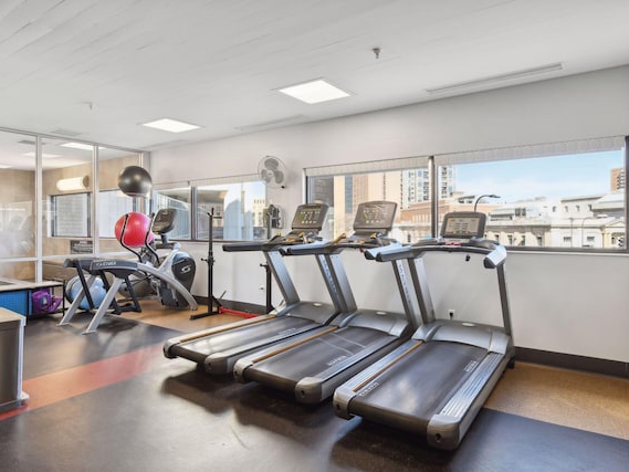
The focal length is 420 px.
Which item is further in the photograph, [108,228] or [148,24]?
[108,228]

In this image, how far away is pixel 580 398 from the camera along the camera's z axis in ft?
10.9

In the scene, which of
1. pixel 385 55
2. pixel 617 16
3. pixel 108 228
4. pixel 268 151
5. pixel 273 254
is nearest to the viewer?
pixel 617 16

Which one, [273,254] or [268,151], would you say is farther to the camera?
[268,151]

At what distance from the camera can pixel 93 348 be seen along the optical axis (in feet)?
15.8

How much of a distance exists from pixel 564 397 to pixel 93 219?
742 cm

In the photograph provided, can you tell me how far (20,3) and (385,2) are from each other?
2.44 metres

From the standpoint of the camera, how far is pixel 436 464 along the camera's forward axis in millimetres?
2431

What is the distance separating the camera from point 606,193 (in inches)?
153

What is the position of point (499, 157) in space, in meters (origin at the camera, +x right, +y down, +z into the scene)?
(1.94, -0.83, 4.33)

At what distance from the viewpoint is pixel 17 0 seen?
9.30 ft

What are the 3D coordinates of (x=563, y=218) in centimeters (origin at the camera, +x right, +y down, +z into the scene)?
(250, -18, 411)

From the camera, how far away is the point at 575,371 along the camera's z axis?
389cm

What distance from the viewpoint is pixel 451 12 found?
2854 mm

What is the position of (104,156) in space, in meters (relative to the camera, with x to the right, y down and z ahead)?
(-4.10, -1.56, 8.33)

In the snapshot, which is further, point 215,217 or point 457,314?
point 215,217

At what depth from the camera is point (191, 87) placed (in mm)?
4484

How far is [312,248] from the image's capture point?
4535 mm

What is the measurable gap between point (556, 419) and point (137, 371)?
11.9ft

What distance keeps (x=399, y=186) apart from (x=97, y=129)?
4.61 m

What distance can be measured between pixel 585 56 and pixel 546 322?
2.46 m

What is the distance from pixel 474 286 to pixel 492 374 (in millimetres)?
1391

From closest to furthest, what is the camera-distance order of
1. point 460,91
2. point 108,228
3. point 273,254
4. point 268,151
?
point 460,91
point 273,254
point 268,151
point 108,228
